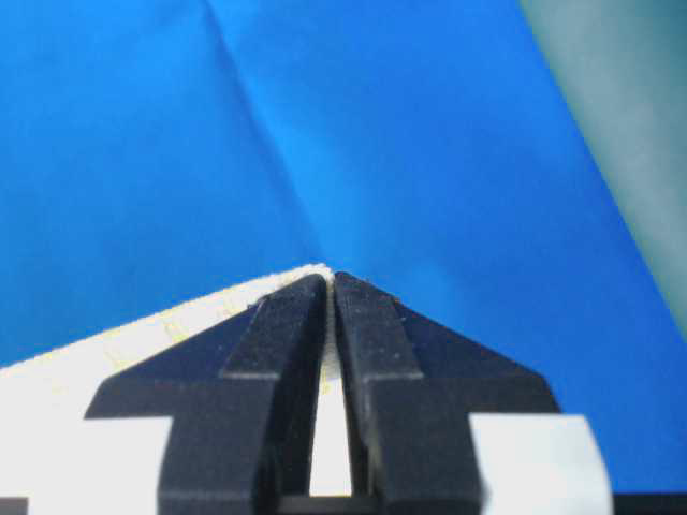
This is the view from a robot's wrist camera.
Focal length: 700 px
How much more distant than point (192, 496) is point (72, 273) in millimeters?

219

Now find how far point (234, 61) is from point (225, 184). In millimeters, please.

59

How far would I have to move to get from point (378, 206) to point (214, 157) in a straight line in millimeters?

73

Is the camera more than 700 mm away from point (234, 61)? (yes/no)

No.

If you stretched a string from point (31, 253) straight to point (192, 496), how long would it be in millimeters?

249

